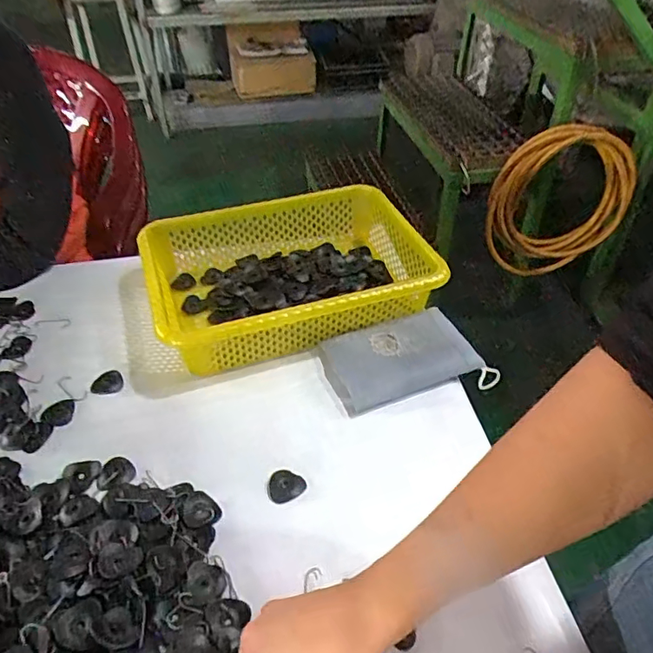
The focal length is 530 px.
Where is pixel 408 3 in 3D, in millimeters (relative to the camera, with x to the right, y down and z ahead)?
(358, -1411, 2306)

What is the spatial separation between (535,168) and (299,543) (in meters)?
1.098

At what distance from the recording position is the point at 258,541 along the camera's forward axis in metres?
0.484

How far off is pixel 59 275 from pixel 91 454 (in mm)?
345

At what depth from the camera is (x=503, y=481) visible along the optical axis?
29.9 centimetres

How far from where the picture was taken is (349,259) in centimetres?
76.8

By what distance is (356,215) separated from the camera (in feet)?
2.684

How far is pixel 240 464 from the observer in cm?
54.4

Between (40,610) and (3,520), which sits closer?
(40,610)

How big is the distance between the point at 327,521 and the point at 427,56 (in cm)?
210.5

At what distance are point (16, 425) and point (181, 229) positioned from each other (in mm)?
321

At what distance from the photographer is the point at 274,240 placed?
2.614 ft

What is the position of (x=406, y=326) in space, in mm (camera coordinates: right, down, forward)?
(100, -1, 657)

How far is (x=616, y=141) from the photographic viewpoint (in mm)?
1241

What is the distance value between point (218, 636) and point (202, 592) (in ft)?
0.122

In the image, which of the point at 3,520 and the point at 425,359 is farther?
the point at 425,359

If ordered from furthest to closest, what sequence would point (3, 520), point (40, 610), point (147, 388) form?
1. point (147, 388)
2. point (3, 520)
3. point (40, 610)

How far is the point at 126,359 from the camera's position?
648 mm

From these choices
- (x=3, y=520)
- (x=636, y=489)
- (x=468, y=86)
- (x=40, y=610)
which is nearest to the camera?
(x=636, y=489)

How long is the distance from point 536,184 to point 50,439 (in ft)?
3.899

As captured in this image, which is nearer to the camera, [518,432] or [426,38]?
[518,432]

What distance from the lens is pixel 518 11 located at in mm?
1895

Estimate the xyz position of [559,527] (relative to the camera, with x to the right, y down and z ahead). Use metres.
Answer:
(0.129, 0.111, 0.293)
